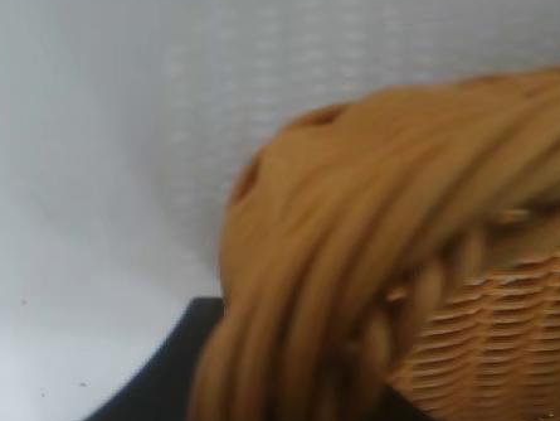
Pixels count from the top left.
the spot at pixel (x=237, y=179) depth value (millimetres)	210
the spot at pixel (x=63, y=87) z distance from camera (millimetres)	190
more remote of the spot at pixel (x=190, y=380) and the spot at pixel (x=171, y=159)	spot at pixel (x=171, y=159)
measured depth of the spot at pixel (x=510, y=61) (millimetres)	224
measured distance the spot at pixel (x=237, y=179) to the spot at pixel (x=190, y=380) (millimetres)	127
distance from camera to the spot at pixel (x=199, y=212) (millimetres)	220
